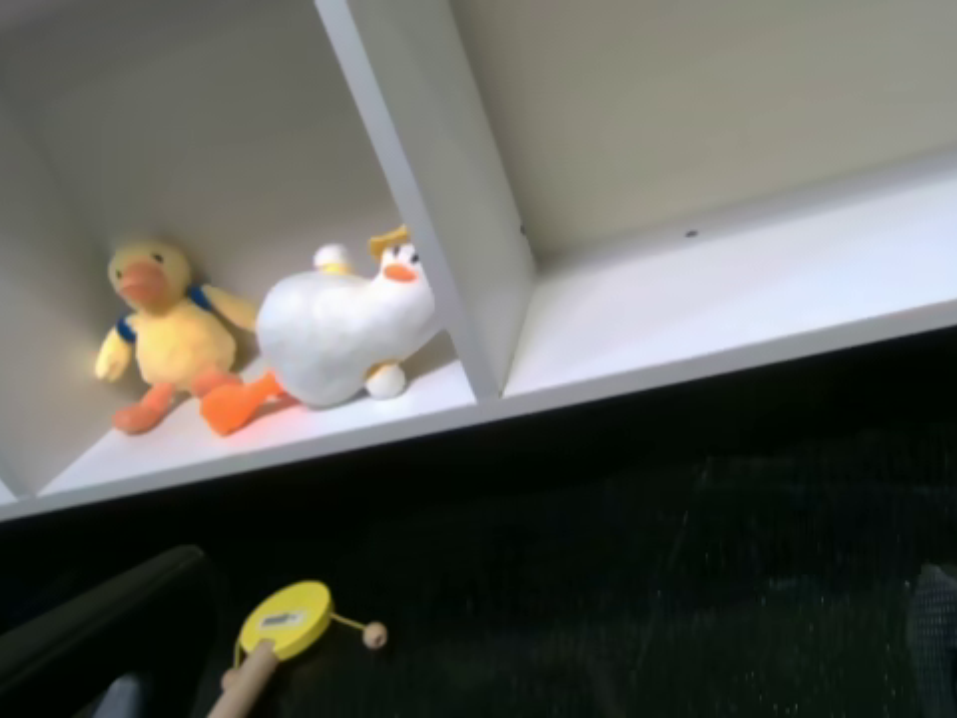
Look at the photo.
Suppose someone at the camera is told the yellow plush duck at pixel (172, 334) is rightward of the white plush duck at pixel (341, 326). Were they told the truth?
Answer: no
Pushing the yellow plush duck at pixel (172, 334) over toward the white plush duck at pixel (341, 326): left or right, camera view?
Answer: right
